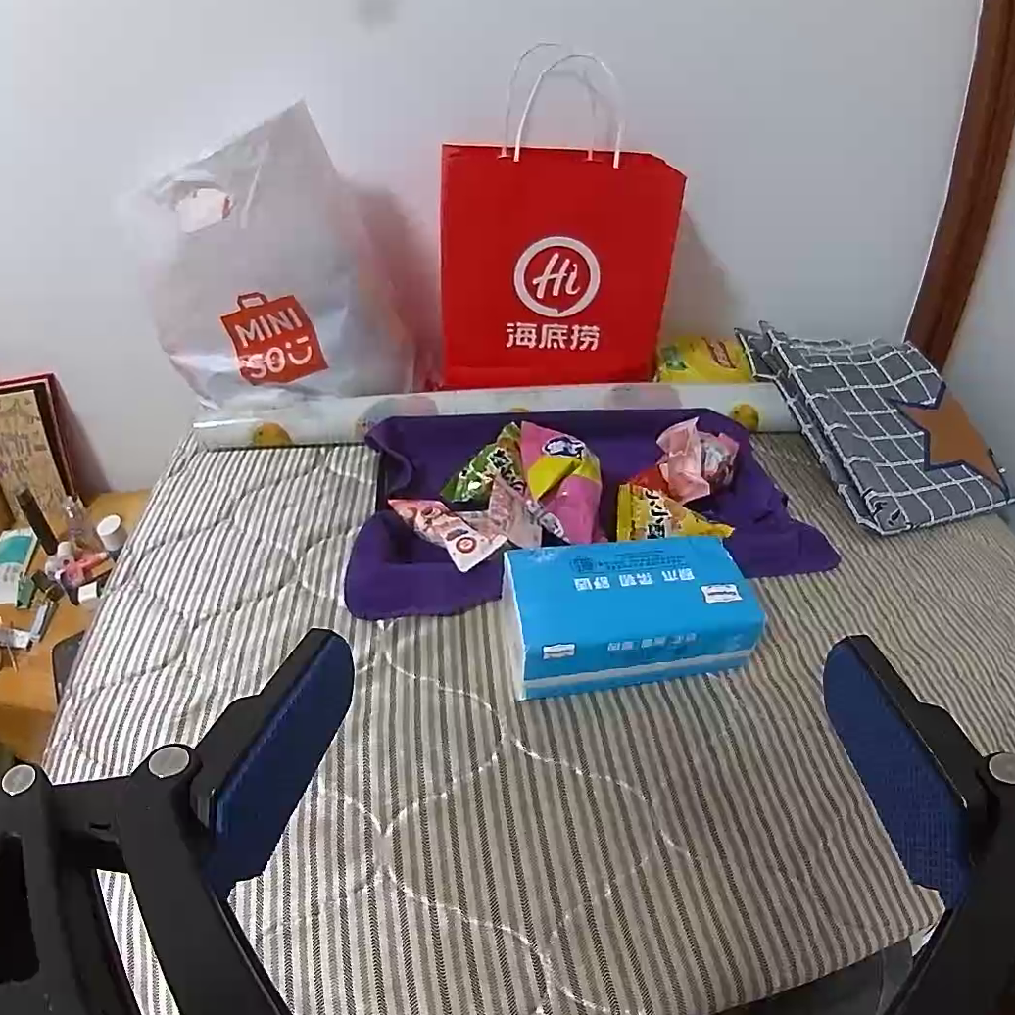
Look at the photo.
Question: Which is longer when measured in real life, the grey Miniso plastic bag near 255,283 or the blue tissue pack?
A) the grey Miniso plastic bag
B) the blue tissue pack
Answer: A

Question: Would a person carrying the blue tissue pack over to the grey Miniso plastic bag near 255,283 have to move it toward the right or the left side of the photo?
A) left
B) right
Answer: A

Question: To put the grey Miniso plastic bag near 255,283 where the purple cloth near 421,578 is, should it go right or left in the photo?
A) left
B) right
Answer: B

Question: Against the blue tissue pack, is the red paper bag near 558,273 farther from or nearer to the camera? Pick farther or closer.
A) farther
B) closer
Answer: A

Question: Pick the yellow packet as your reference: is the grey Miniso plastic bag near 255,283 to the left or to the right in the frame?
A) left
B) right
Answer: A

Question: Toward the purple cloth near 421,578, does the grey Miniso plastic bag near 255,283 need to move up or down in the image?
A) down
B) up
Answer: A

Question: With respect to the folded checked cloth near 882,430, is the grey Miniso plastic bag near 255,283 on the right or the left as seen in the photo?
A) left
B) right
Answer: A

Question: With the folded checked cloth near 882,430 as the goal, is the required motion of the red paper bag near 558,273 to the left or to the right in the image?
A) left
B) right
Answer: B

